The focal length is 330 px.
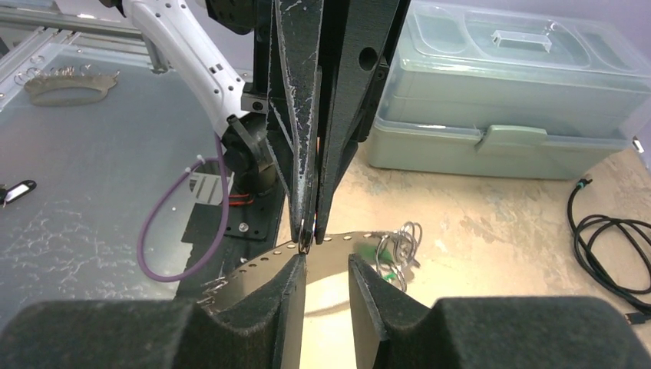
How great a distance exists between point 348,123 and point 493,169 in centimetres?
51.2

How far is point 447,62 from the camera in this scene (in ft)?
1.41

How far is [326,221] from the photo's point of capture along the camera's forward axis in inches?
5.55

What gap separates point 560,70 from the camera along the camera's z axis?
1.472 feet

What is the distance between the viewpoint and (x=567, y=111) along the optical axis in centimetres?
48.5

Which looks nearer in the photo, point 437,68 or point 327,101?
point 327,101

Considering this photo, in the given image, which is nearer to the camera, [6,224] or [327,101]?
[327,101]

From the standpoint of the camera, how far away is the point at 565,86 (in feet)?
1.48

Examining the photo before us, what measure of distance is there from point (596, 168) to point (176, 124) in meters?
0.81

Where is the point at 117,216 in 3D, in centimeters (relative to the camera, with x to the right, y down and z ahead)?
(-30.6, 3.9, 47.3)

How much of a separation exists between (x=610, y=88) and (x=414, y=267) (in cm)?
36.9

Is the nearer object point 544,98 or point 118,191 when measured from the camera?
point 544,98

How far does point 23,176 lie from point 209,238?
30.6 centimetres

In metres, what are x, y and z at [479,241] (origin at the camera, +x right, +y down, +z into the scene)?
(0.231, 0.083, 0.521)

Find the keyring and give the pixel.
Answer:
(306, 237)

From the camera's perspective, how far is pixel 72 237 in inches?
17.60

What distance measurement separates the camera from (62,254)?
1.422 feet

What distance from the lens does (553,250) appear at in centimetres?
52.6
